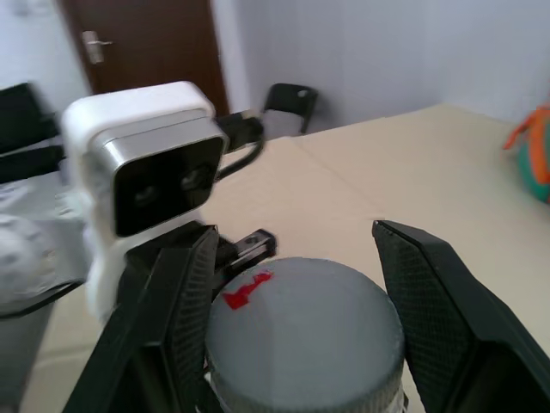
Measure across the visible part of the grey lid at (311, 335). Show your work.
True size: about 4.7 cm
Edges: (206, 335), (403, 335)
Size in pixels = 403 - 206 = 197 px
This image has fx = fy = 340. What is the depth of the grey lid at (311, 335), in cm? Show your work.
Distance = focal length * true size / size in pixels = 340 * 4.7 / 197 = 8.1 cm
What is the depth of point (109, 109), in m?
0.108
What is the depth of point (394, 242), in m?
0.092
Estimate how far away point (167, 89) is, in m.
0.122
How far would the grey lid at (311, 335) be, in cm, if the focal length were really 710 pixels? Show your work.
Distance = focal length * true size / size in pixels = 710 * 4.7 / 197 = 16.9 cm
